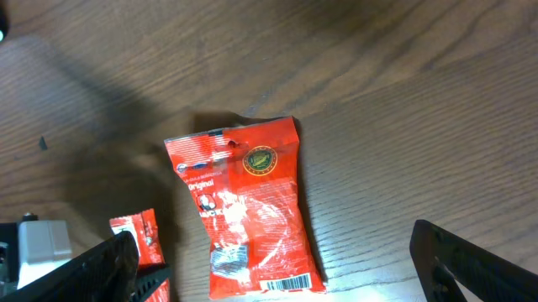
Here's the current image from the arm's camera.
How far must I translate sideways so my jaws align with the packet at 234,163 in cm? 2.8 centimetres left, more or less.
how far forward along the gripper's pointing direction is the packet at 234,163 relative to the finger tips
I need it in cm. 13.4 centimetres from the fingertips.
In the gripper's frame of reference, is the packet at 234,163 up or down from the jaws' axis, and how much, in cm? Move 3.5 centimetres down.
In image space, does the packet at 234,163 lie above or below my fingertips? In the picture, the packet at 234,163 is above the fingertips.
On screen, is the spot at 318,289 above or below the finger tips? In the frame, the spot at 318,289 is below the finger tips.
